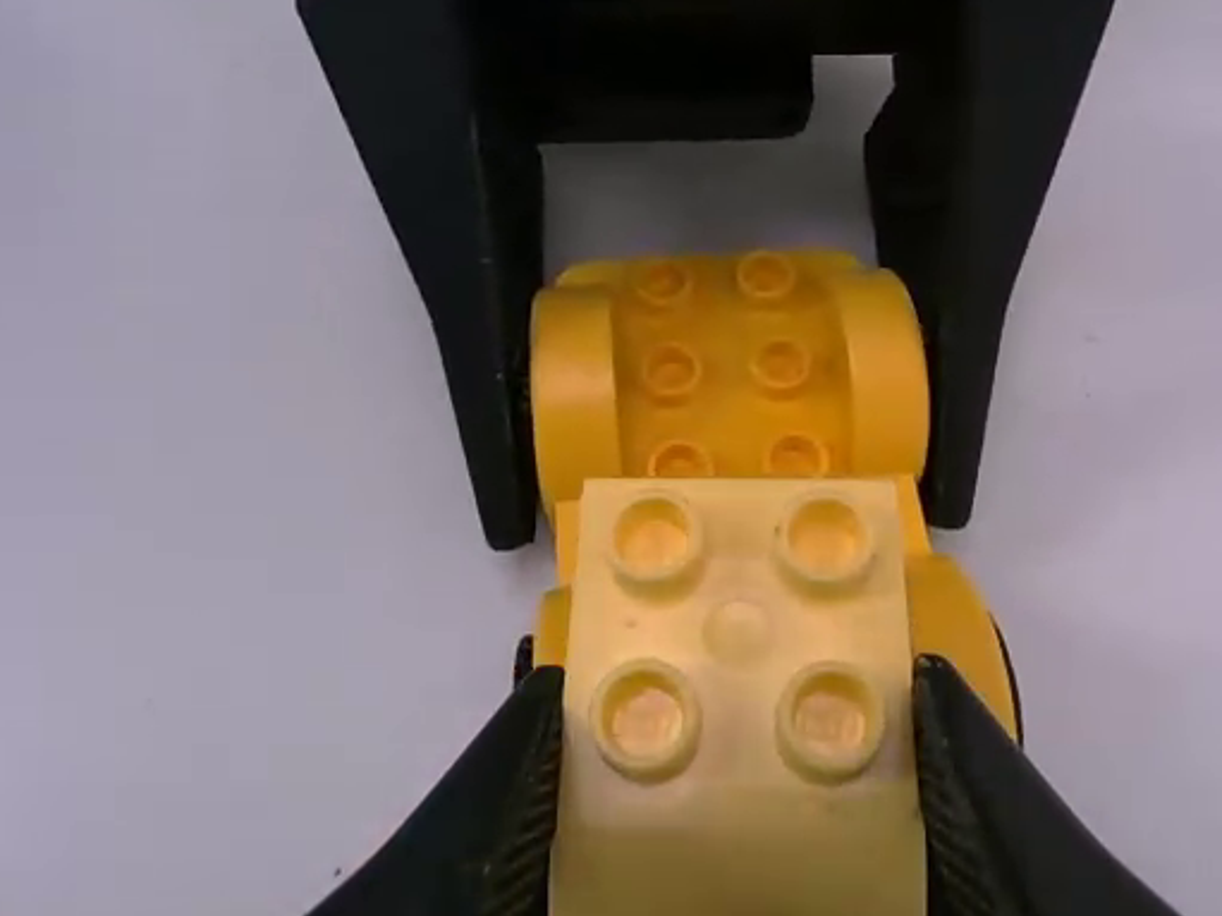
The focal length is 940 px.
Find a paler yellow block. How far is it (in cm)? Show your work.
Position in the image: (740, 792)
Endpoints: (565, 706), (907, 706)
Size in pixels = 907 − 565 = 342 px
True size ≈ 3.0 cm
Depth = focal length × true size ÷ size in pixels = 940 × 3.0 ÷ 342 = 8.2 cm
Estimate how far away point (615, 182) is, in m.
0.183
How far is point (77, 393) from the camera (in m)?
0.156
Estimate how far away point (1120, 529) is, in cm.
15.4
